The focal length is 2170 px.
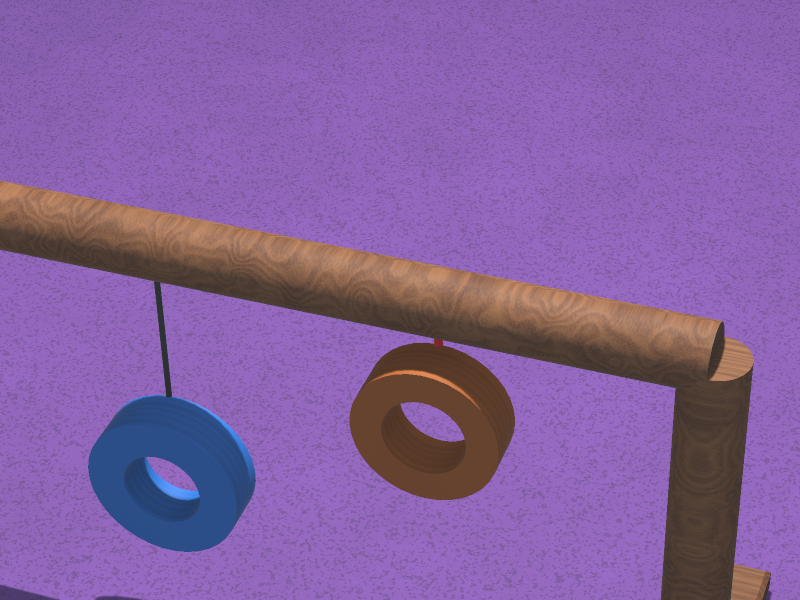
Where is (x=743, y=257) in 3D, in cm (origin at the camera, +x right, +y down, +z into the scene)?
(17.1, -2.1, 108.1)

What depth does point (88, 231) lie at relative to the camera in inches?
30.93

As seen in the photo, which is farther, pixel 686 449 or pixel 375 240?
pixel 375 240

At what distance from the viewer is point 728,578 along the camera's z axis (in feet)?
2.56

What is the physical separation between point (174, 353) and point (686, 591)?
33.4 cm

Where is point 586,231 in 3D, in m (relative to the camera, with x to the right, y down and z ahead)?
(0.095, -0.035, 1.103)

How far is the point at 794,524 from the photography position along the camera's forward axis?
92.3cm

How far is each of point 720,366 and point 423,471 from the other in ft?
0.39

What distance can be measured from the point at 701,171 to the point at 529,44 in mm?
162

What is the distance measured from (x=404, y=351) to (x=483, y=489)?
187 mm

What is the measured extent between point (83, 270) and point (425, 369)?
367mm

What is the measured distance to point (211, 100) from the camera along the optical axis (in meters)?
1.21

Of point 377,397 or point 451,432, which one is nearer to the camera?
point 377,397

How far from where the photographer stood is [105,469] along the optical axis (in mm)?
840

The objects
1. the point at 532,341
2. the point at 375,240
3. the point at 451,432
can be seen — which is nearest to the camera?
the point at 532,341

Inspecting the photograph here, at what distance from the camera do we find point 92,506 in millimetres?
941

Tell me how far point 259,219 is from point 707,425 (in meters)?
0.43

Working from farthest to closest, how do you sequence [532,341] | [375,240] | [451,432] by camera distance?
[375,240] → [451,432] → [532,341]

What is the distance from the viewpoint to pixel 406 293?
2.461ft

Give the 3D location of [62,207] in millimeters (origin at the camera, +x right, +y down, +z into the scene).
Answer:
(-123, -34, 791)

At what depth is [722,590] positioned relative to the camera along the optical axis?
78.1 centimetres

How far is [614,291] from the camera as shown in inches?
41.75

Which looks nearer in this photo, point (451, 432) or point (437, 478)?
point (437, 478)
